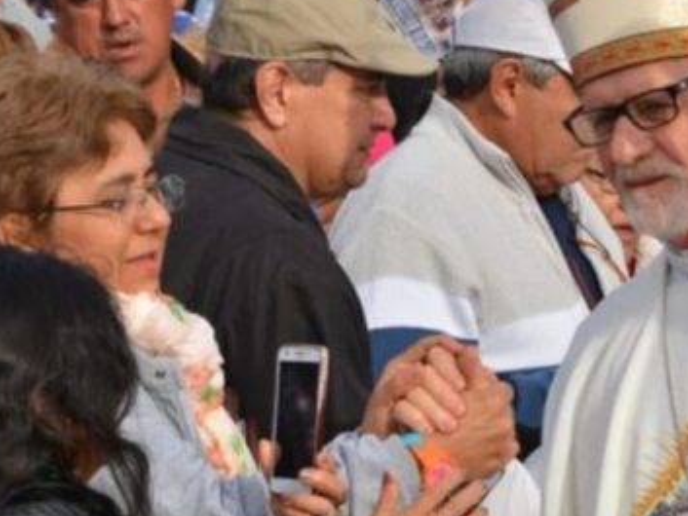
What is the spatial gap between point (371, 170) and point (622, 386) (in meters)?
1.90

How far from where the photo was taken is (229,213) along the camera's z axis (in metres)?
5.33

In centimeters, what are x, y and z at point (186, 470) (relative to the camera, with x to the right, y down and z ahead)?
(-24, 32, 440)

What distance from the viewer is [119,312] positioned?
421 cm

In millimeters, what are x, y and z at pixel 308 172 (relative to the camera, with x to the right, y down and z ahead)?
(-69, -169, 5647)

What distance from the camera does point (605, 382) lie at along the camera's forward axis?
4.55 metres

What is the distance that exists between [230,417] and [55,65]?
2.28ft

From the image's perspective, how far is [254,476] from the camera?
4.59 metres

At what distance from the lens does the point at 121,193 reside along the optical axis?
4717 millimetres

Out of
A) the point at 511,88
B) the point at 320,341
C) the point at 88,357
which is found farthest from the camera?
the point at 511,88

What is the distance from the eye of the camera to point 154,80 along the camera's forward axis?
6920 millimetres

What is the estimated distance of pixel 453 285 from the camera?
5884 millimetres

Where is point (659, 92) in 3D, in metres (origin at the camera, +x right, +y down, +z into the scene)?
(0.47, -0.25, 4.30)

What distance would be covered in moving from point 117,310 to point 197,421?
0.60 metres

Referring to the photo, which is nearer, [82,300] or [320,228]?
[82,300]

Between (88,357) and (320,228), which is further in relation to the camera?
(320,228)

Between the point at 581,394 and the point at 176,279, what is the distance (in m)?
0.97

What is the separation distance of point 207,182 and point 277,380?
0.91m

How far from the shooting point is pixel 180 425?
4453 mm

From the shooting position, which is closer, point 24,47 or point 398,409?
point 398,409

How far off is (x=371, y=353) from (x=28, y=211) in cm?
100

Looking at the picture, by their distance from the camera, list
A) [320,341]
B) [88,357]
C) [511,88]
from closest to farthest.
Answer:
[88,357], [320,341], [511,88]

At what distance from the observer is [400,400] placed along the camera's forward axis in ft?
14.0
